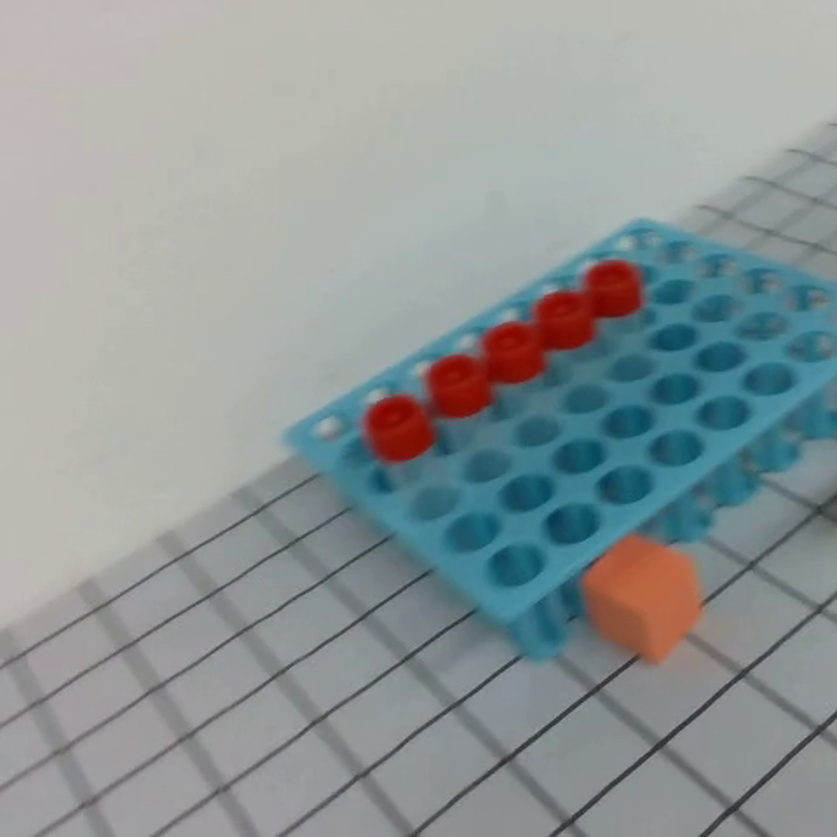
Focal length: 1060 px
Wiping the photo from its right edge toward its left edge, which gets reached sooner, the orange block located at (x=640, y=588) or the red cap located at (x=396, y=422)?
The orange block.
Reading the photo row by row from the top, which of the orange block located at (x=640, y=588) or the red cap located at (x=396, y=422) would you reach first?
The red cap.
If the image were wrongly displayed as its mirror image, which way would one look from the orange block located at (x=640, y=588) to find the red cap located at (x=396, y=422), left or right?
Right.
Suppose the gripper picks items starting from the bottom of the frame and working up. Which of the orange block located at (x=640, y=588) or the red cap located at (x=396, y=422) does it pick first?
The orange block.
